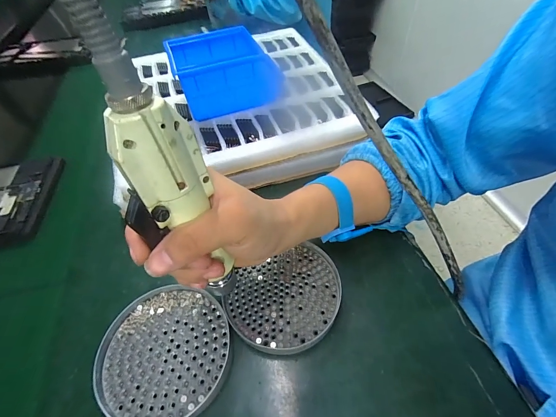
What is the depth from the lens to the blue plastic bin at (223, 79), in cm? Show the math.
Edge pixels: (180, 86), (275, 63)
Real size across the view ≈ 13.5 cm
Size in the image = √((275 − 180)² + (86 − 63)²) = 98 px
Focal length ≈ 280 px
Distance = focal length × real size ÷ size in the image = 280 × 13.5 ÷ 98 = 38.6 cm
